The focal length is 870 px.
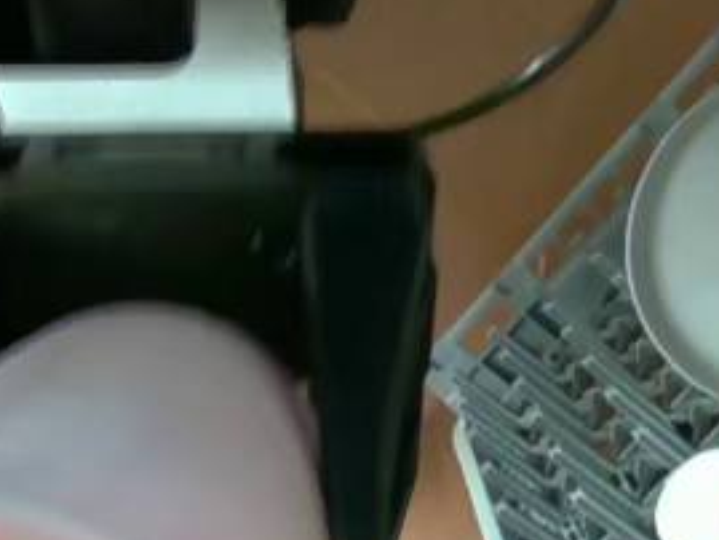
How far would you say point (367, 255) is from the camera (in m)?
0.15

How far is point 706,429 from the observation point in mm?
544

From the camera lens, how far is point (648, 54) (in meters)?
0.89

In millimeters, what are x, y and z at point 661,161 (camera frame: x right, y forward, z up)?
(158, 450, 56)

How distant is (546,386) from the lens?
25.92 inches

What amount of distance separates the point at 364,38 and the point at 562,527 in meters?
0.52

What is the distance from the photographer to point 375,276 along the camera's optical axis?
0.481 feet

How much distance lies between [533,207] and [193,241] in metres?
0.80

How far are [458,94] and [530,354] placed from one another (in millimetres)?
317

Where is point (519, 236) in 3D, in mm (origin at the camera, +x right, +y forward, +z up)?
(173, 929, 35)

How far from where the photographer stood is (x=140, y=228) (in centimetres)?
15.3

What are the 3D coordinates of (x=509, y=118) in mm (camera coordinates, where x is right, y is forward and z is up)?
(156, 901, 154)

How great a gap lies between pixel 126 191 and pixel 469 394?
2.002 ft

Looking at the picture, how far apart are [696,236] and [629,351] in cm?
15.4

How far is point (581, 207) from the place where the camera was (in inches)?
29.37

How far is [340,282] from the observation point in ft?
0.48

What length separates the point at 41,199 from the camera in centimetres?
15.4
